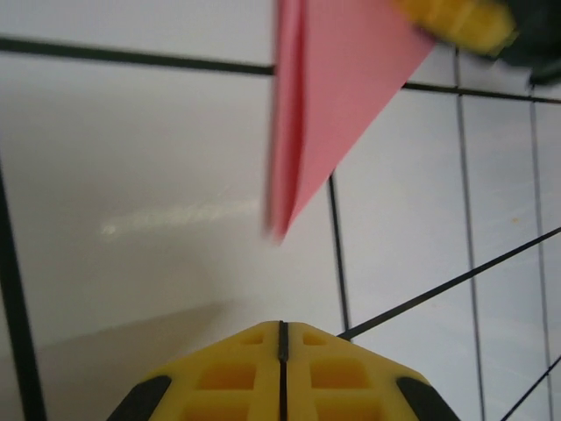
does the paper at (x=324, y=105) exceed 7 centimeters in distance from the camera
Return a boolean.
true
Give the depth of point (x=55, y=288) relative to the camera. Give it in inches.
Its depth is about 3.2 inches.
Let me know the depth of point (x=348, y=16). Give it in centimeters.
The camera is 13.7 centimeters from point (x=348, y=16).
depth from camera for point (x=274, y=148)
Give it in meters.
Its depth is about 0.117 meters.
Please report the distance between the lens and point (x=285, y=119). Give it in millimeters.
I'd estimate 120 millimeters.
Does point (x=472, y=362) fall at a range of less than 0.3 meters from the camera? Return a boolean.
true
